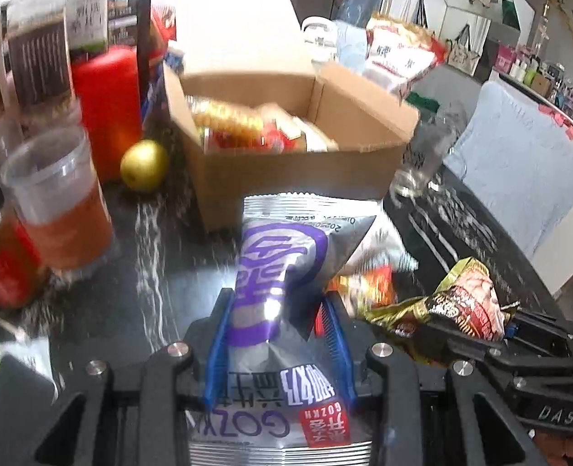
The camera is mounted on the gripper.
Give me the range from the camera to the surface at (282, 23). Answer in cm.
40.9 cm.
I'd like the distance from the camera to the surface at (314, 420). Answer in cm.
6.8 cm.
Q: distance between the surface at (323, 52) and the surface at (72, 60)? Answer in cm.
59.4 cm.
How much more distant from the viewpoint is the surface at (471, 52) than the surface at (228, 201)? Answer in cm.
150.6 cm.
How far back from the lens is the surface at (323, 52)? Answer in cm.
59.3 cm.
